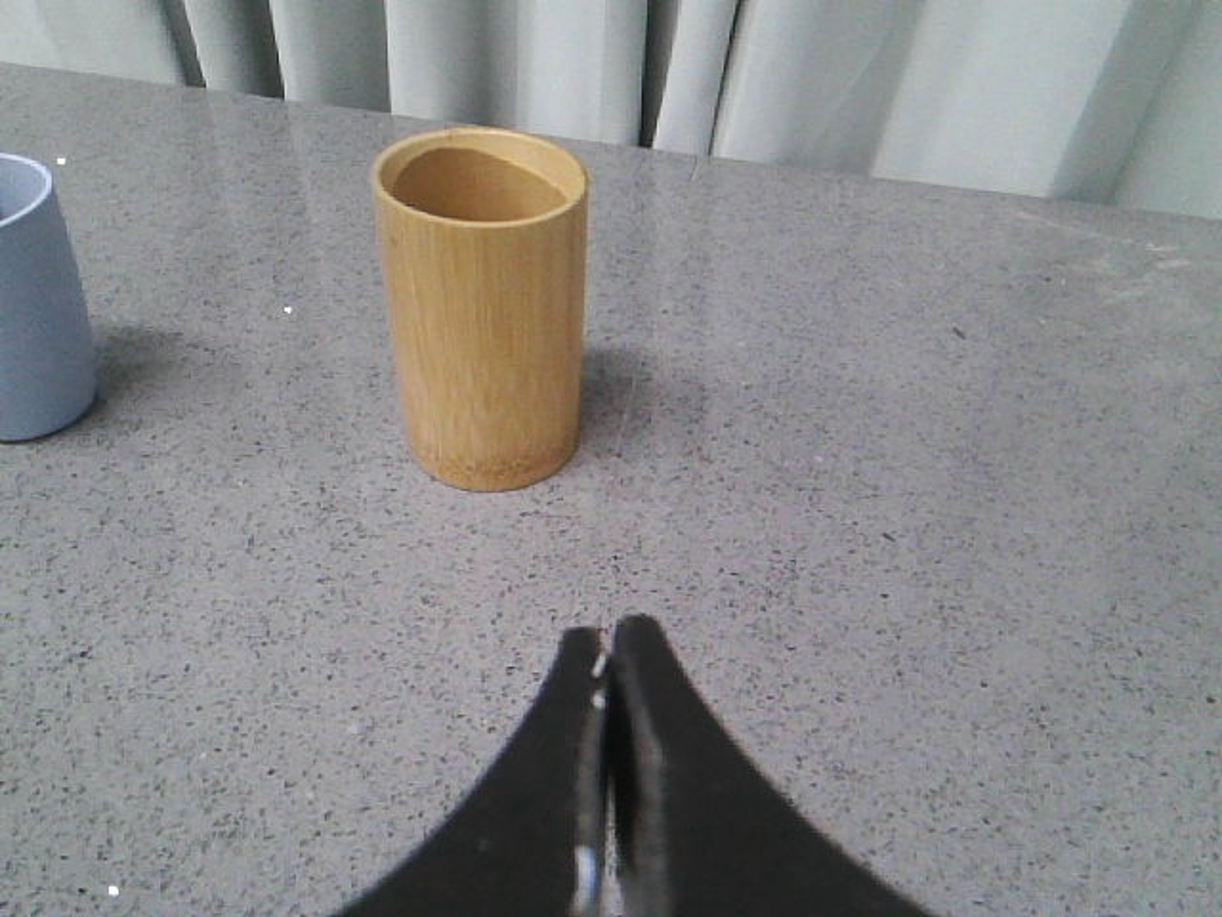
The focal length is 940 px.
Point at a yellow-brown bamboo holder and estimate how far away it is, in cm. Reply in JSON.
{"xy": [482, 205], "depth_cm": 39.7}
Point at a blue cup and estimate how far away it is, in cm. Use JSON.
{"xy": [48, 367], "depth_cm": 39.7}
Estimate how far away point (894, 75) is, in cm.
66.3
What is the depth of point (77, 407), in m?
0.423
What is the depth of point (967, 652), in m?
0.357
